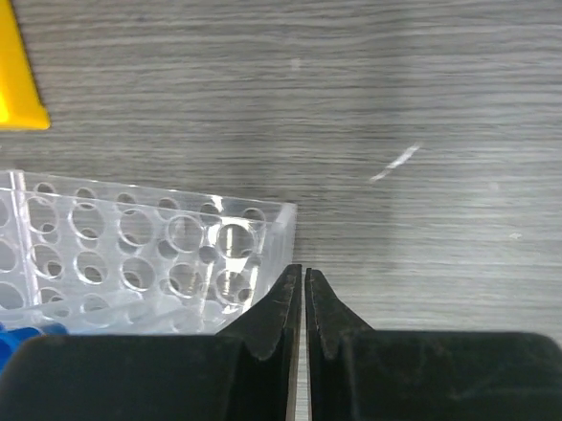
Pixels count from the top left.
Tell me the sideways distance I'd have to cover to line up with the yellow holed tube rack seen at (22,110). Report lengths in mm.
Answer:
Left 114 millimeters.
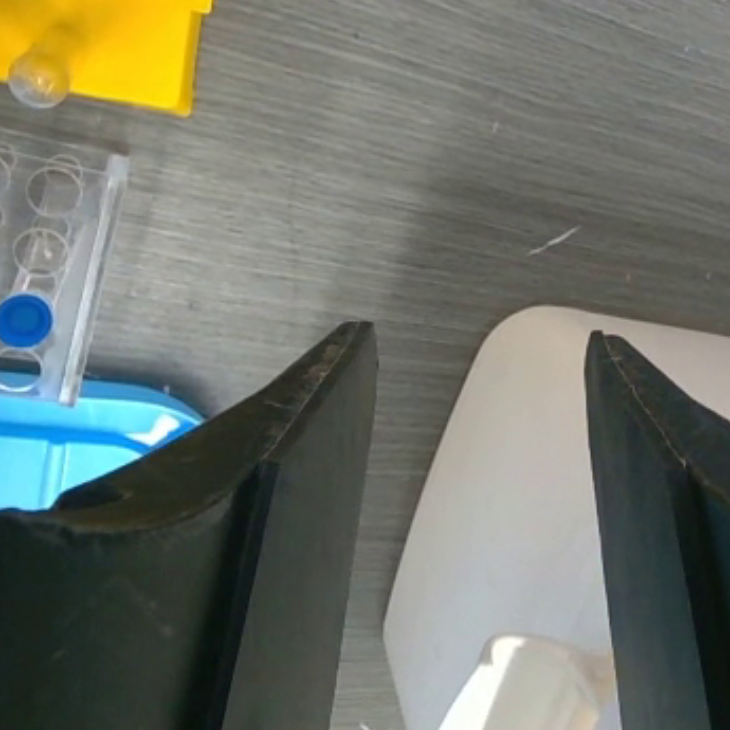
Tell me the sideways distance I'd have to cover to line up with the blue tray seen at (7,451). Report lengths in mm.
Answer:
Left 163 millimeters.
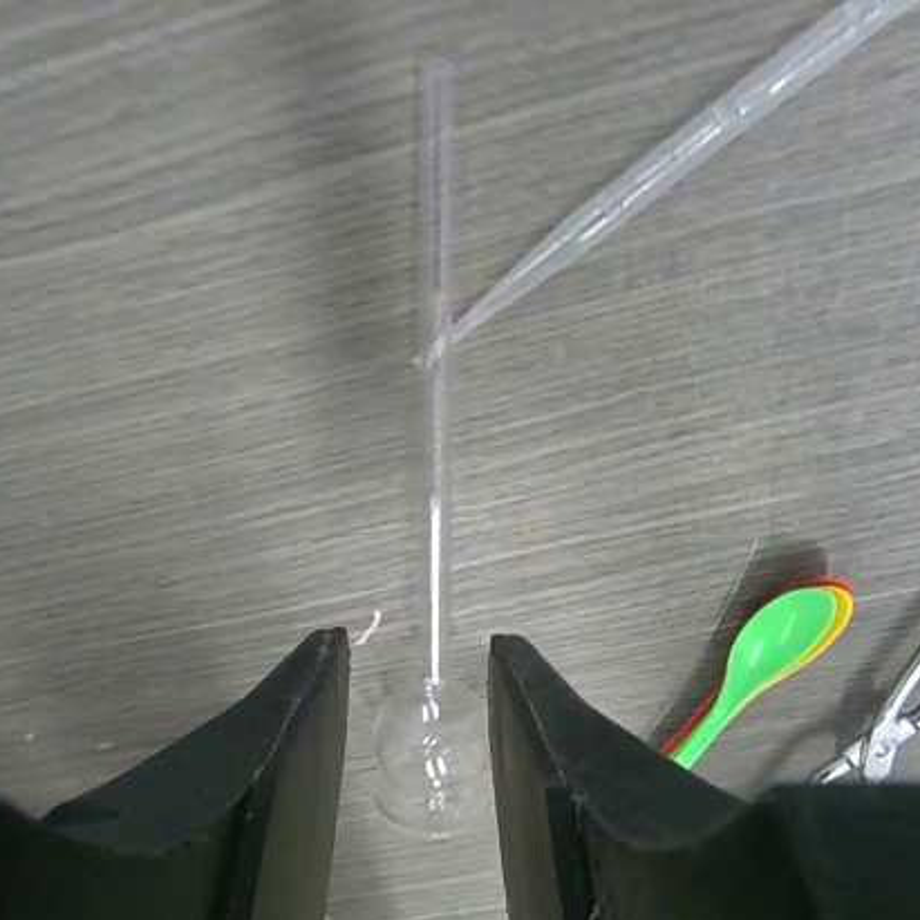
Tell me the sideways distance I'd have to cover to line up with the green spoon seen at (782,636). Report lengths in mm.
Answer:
Right 88 millimeters.
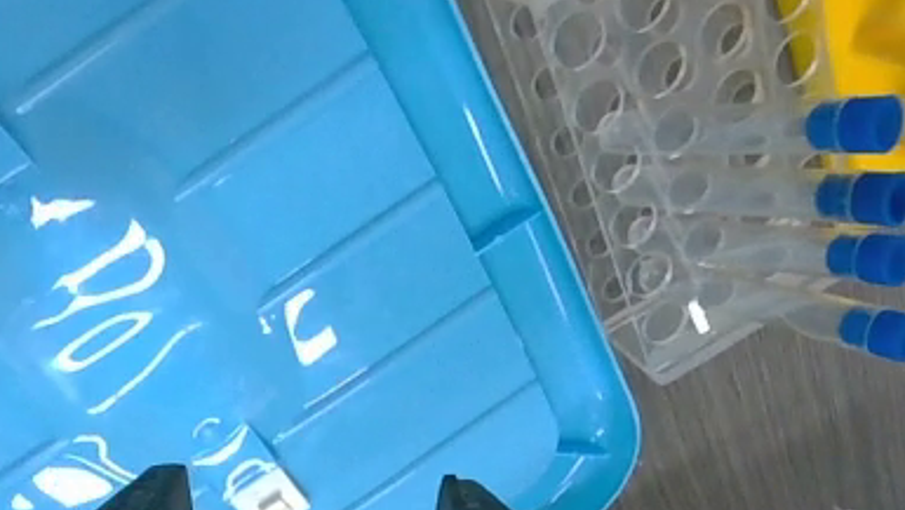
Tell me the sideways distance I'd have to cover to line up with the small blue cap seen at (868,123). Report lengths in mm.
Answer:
Right 121 millimeters.
